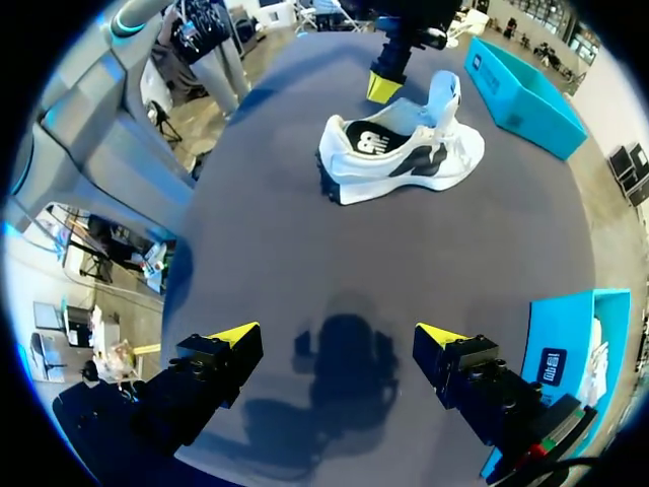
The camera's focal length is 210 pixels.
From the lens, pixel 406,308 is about 26.6 cm away.
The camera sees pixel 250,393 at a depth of 24.4 cm.
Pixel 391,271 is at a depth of 28.1 cm.
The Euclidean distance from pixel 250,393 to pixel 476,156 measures 50.5 cm.
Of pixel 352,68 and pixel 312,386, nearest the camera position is pixel 312,386.
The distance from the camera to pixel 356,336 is 26.1 cm.
